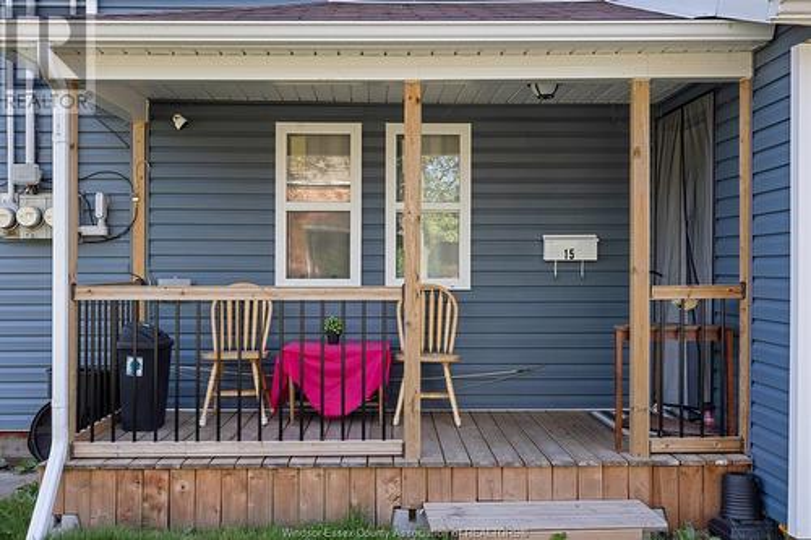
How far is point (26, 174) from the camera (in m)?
5.113
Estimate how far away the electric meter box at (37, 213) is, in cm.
517.6
